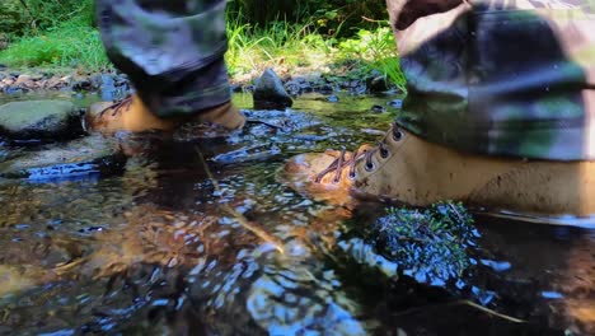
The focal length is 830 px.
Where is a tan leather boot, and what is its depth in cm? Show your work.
Position in the image: (149, 121)
Endpoints: (85, 117), (244, 117)
Size in the image = 244 - 85 = 159 px
True size: about 26.5 cm
Depth = focal length * true size / size in the image = 830 * 26.5 / 159 = 138.3 cm
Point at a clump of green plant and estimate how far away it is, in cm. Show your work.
Position in the image: (427, 241)
Endpoints: (374, 234), (474, 245)
Size in the image = sqrt((474 - 374)^2 + (245 - 234)^2) = 101 px
True size: about 10.5 cm
Depth = focal length * true size / size in the image = 830 * 10.5 / 101 = 86.3 cm
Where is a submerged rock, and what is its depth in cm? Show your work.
Position in the image: (271, 92)
Endpoints: (262, 74), (279, 108)
Size in the image = sqrt((279 - 262)^2 + (108 - 74)^2) = 38 px
True size: about 8.3 cm
Depth = focal length * true size / size in the image = 830 * 8.3 / 38 = 181.3 cm
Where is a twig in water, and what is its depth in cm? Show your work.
Position in the image: (239, 215)
Endpoints: (196, 148), (282, 253)
Size in the image = sqrt((282 - 196)^2 + (253 - 148)^2) = 136 px
True size: about 15.0 cm
Depth = focal length * true size / size in the image = 830 * 15.0 / 136 = 91.5 cm
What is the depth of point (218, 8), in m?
1.308
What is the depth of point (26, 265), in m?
0.847
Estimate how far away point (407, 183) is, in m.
1.010
